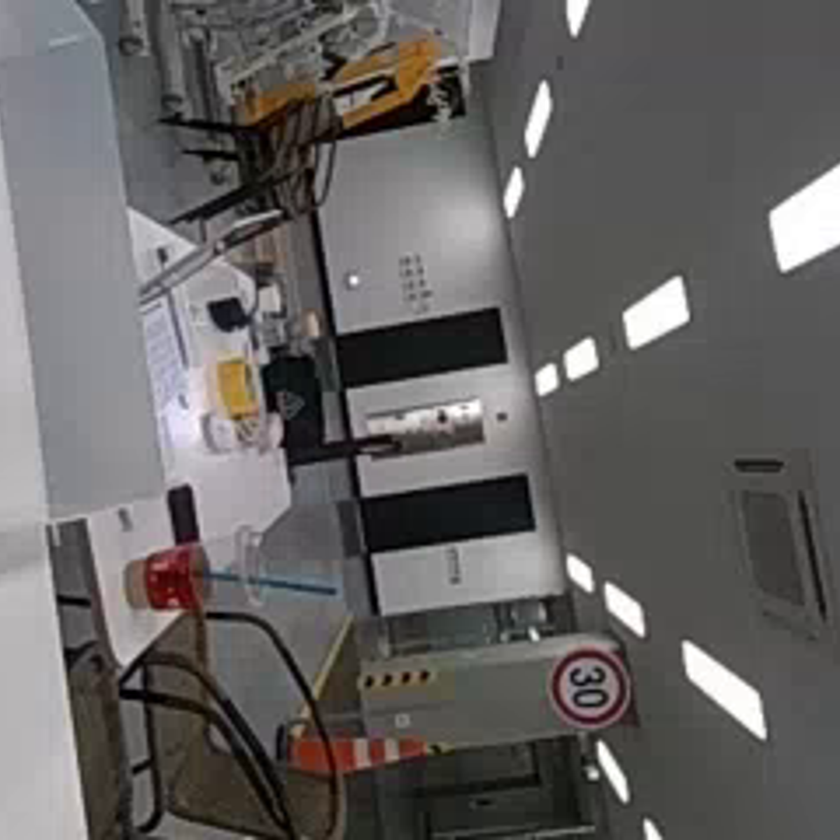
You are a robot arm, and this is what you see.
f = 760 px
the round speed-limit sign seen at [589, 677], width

0.43 metres

